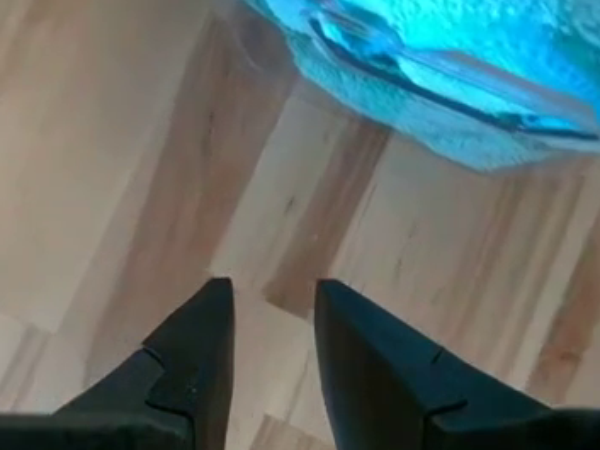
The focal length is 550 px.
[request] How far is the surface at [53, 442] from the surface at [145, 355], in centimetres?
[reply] They're about 4 centimetres apart.
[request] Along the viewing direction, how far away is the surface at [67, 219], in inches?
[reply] About 8 inches.
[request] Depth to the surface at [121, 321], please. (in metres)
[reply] 0.21 metres or so.
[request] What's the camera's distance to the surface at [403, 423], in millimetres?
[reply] The surface at [403, 423] sits about 66 millimetres away.
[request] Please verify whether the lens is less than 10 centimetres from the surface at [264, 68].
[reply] no
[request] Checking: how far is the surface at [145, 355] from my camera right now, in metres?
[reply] Close to 0.07 metres.
